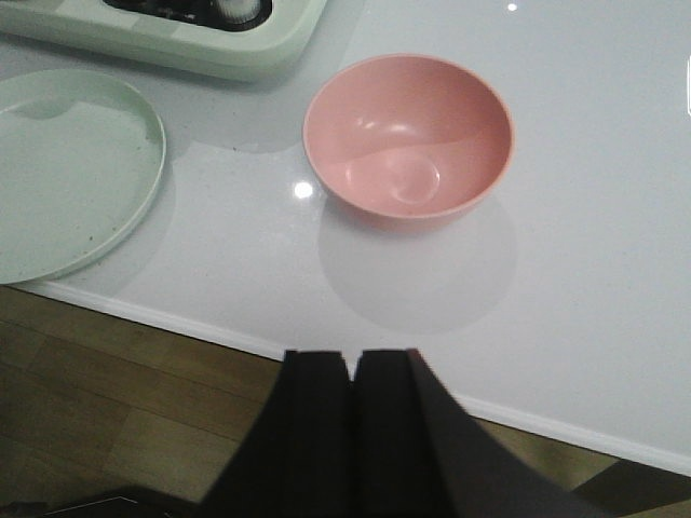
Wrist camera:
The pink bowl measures 12.8 centimetres across.
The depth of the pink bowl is 39.0 centimetres.
